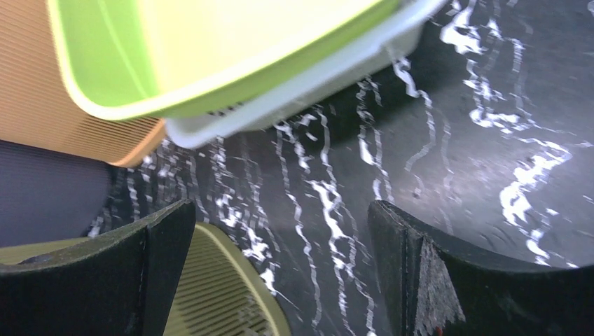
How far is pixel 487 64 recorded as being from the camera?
250 mm

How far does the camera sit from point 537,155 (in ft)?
0.742

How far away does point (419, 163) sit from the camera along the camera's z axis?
269 millimetres

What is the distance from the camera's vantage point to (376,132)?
292 millimetres

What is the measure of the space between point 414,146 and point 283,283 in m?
0.193

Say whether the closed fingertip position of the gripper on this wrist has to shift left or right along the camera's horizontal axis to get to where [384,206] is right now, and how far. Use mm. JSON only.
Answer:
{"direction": "right", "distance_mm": 46}

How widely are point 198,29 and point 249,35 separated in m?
0.055

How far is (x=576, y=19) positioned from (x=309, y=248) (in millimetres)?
288

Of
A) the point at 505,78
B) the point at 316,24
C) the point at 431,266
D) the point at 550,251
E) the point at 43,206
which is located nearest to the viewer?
the point at 431,266

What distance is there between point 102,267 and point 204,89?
13.6 centimetres

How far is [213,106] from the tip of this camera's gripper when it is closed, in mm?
117

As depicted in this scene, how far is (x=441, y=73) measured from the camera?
26.8 cm

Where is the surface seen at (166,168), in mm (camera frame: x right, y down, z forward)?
(-193, -4, 445)

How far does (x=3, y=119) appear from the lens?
1.089 feet

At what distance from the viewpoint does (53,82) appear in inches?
12.70

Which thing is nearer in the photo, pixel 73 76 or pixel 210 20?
pixel 73 76

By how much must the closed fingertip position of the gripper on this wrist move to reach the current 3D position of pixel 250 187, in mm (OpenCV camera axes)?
(-47, 3, 212)

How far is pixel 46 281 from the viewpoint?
0.195 feet

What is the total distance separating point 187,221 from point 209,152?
0.908 feet

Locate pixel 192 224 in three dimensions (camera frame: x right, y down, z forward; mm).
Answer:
(-51, 26, 148)

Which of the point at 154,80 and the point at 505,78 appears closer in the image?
the point at 505,78

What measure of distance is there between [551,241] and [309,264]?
200 millimetres

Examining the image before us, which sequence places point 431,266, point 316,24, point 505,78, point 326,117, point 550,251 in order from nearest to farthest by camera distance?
point 431,266 → point 316,24 → point 550,251 → point 505,78 → point 326,117

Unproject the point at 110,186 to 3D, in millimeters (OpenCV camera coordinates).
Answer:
(-320, 26, 515)

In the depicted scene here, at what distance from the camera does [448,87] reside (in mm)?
263

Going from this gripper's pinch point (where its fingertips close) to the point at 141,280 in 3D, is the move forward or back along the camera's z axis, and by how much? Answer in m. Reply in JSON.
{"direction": "back", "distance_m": 0.053}

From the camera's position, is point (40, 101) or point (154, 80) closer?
point (154, 80)
